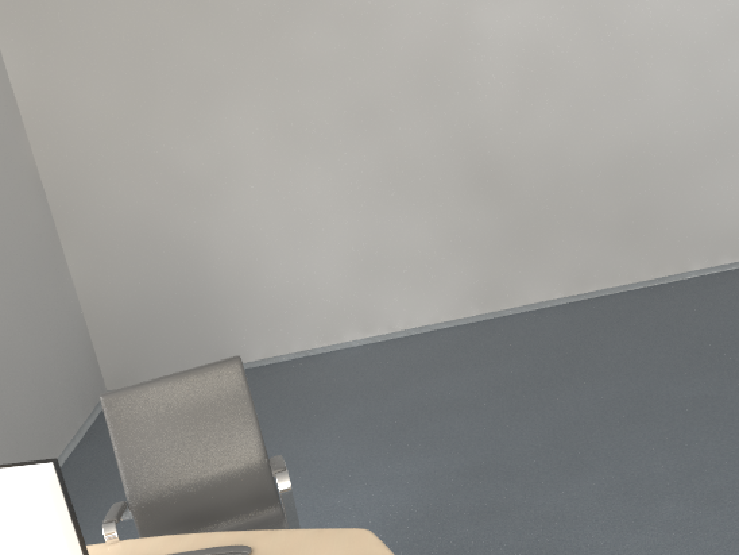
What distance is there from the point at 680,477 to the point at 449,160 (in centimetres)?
278

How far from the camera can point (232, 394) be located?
13.3 feet

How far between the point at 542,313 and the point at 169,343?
2283 millimetres

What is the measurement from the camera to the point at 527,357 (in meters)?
6.41

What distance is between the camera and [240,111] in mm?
6950

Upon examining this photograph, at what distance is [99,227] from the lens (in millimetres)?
7199

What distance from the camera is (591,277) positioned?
7.10 metres

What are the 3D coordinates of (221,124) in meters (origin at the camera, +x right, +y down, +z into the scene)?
(-0.86, -0.89, 6.98)

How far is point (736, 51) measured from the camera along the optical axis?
6.68m

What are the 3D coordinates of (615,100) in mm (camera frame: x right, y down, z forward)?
(1410, -1012, 6798)

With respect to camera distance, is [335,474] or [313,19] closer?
[335,474]

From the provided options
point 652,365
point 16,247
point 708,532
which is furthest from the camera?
point 16,247

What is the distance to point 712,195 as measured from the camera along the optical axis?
691cm

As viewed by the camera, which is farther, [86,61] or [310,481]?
[86,61]

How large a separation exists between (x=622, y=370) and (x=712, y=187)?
1577mm

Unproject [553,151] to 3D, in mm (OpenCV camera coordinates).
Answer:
(1069, -728, 6900)

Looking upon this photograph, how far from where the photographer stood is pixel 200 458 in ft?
13.2

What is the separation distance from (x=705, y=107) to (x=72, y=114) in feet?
12.0

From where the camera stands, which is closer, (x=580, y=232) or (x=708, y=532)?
(x=708, y=532)

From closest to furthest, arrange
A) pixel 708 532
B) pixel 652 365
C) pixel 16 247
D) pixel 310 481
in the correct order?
pixel 708 532 < pixel 310 481 < pixel 652 365 < pixel 16 247

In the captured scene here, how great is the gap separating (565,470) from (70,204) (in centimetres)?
359

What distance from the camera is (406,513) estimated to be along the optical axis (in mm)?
4999

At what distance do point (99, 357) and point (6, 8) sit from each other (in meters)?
2.13
